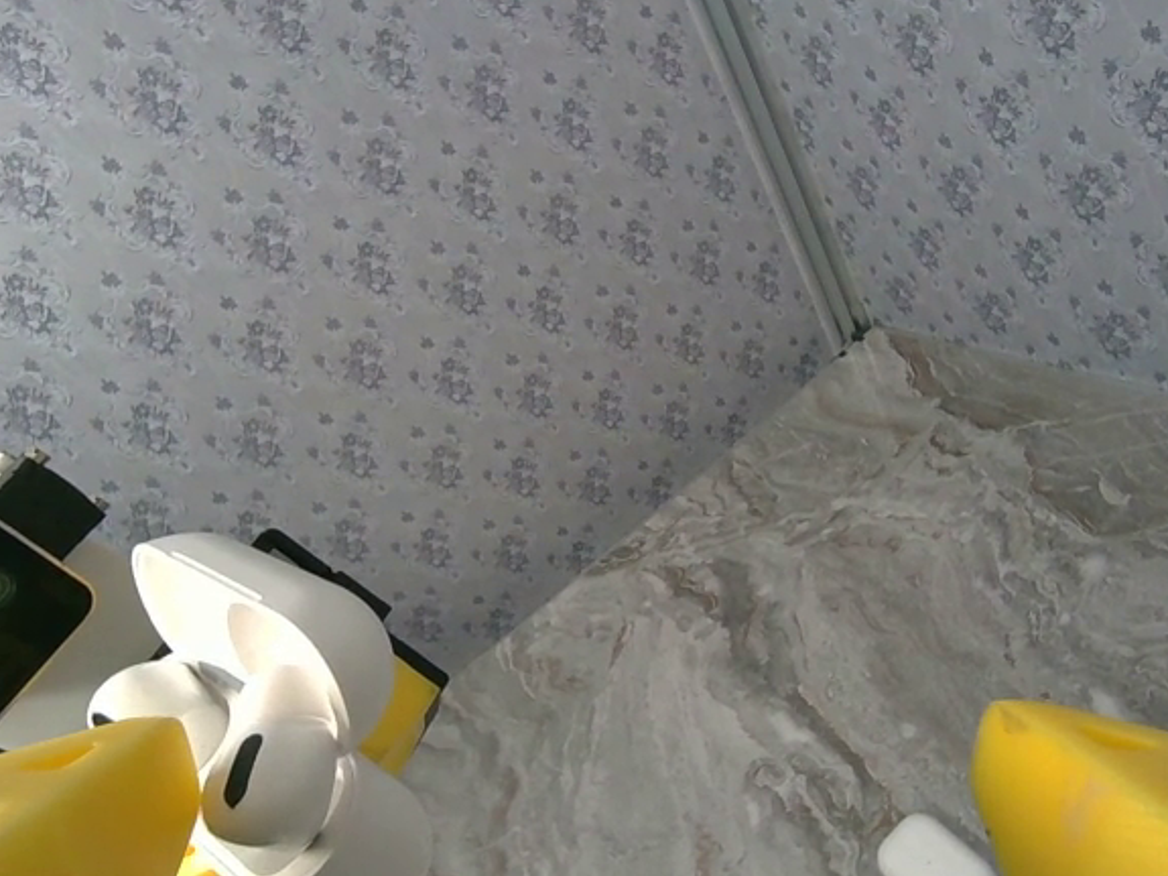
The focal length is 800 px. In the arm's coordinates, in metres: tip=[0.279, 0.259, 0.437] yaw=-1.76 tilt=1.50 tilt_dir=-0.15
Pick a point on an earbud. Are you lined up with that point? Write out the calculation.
Earbud: at (258, 761)
Going straight down, the gripper lands: below the picture
Error right in the picture ≈ -0.034 m
Error up in the picture ≈ -0.002 m
Picture right, in the arm's axes = (cos(yaw), sin(yaw)) = (cos(-1.76), sin(-1.76)) = (-0.188, -0.982)
Picture up, in the arm's axes = (-sin(yaw), cos(yaw)) = (0.982, -0.188)
Move = error right × picture right + error up × picture up = -0.034 × (-0.188, -0.982) + (-0.002) × (0.982, -0.188) = (0.004, 0.034) m
New position = tip + move = (0.279, 0.259) + (0.004, 0.034) = (0.283, 0.293) m
Distance to move = √(0.004² + 0.034²) = 0.034 m
Lined up (within 0.02 m)? 0.034 ≥ 0.02, so no
